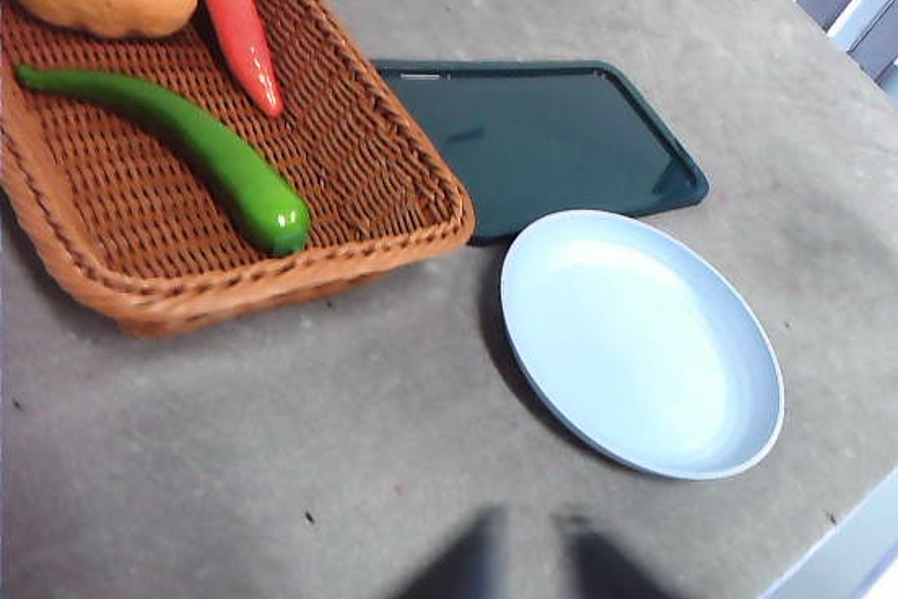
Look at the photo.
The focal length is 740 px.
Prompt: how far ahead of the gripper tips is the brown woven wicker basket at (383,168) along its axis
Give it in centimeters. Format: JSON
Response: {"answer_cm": 30.3}

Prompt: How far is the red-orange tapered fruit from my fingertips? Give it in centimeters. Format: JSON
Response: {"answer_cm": 38.9}

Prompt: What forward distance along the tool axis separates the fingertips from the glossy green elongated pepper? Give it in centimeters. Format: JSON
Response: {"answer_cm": 27.0}

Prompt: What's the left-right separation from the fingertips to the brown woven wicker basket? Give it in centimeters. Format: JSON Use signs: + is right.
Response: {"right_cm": -8.2}

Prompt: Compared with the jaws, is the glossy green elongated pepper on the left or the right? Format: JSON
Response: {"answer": "left"}

